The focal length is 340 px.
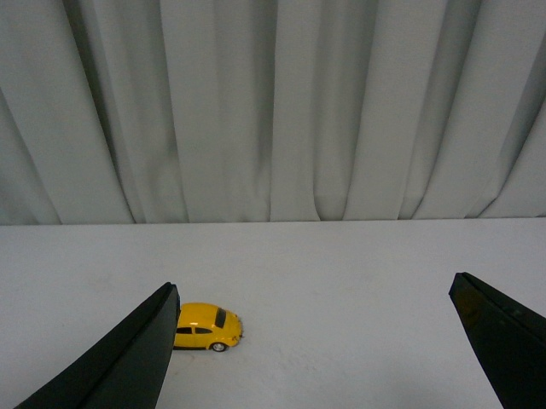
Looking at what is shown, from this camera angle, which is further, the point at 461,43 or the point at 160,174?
the point at 160,174

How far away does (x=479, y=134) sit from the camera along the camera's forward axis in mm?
491

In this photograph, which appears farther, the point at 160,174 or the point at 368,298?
the point at 160,174

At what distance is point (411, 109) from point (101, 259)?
51.2 centimetres

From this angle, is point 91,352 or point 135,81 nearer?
point 91,352

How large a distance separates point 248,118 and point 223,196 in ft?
0.455

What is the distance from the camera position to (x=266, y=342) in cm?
39.0

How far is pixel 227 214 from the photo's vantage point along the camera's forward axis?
1.923 ft

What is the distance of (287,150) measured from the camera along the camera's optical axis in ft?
1.661

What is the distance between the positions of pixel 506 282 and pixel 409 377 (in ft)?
0.764

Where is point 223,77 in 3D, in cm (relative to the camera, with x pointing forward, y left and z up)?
(45.2, 6.7, 17.4)

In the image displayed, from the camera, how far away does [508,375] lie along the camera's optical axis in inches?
3.11

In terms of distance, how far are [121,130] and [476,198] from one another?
1.870 feet

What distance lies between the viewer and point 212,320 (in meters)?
0.355

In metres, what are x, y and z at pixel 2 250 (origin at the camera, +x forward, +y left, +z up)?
(0.553, 0.445, -0.070)

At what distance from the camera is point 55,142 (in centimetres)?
50.0

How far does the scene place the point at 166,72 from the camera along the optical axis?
1.505ft

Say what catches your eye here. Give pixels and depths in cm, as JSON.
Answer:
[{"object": "yellow beetle toy", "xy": [204, 327], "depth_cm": 35.1}]
